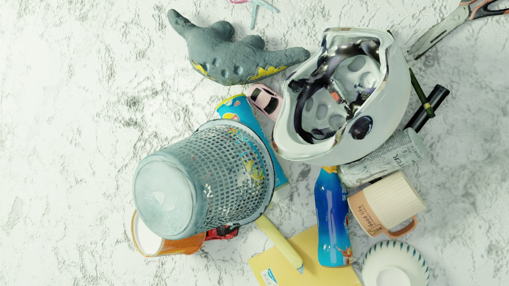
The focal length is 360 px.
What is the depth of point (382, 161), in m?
0.617
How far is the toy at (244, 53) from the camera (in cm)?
78.4
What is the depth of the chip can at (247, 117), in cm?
75.9
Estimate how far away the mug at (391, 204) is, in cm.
65.4
